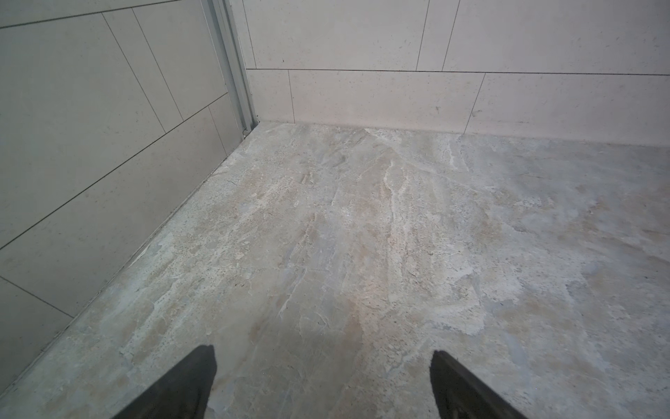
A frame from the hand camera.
the point at column 132, row 63 observed depth ... 0.259 m
depth order the point at column 166, row 287 vs the point at column 443, row 338 - farther ... the point at column 166, row 287
sensor-to-point at column 523, row 117 distance ... 0.370 m
the point at column 132, row 185 distance from viewpoint ... 0.280 m
camera-to-point at column 64, row 24 distance ... 0.202 m
the point at column 390, row 372 depth value ... 0.155 m
